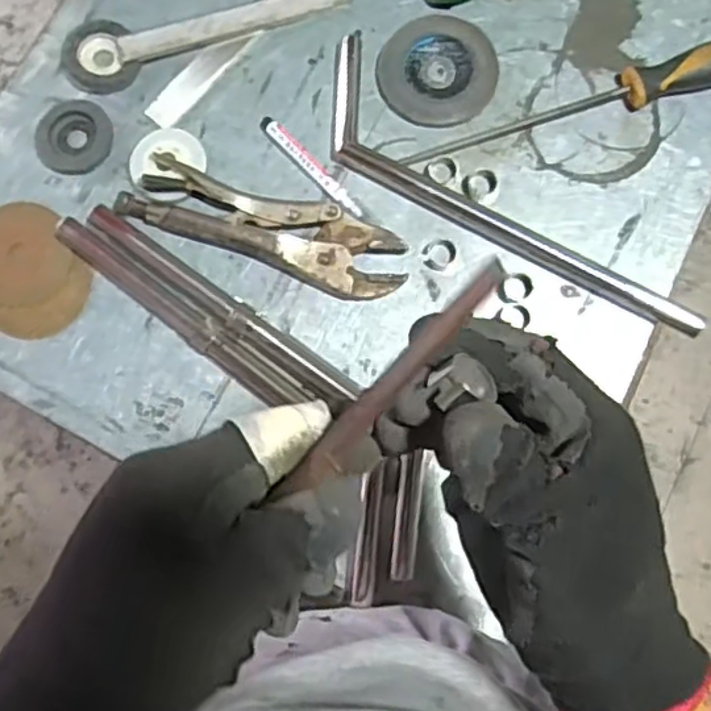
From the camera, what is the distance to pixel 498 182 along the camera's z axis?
589mm

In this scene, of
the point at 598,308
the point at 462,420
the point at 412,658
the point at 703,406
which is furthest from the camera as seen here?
the point at 703,406

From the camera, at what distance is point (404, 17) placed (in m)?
0.62

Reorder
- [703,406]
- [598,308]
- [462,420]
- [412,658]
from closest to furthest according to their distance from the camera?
[462,420]
[412,658]
[598,308]
[703,406]

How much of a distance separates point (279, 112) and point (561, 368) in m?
0.40

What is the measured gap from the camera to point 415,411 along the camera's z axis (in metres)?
0.29

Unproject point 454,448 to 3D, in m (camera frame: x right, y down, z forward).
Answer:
(0.035, 0.032, 0.269)

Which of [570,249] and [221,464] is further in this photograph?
[570,249]

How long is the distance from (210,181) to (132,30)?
0.520ft

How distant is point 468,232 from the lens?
0.59 m

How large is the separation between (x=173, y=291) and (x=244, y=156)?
0.13 meters

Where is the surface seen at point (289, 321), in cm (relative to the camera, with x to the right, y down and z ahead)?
(-5.0, -2.6, 57.2)

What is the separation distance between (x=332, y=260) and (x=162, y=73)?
0.22 m

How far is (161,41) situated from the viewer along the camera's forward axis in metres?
0.61

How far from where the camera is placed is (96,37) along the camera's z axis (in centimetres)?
60.4

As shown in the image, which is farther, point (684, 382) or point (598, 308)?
point (684, 382)

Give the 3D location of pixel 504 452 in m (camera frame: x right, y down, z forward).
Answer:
(0.053, 0.034, 0.274)

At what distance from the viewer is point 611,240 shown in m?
0.58

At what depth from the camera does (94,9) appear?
0.62m

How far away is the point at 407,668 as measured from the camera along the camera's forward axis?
0.39 metres

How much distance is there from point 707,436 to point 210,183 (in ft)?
4.03

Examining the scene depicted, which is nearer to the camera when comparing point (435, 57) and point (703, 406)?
point (435, 57)

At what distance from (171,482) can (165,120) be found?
16.28 inches
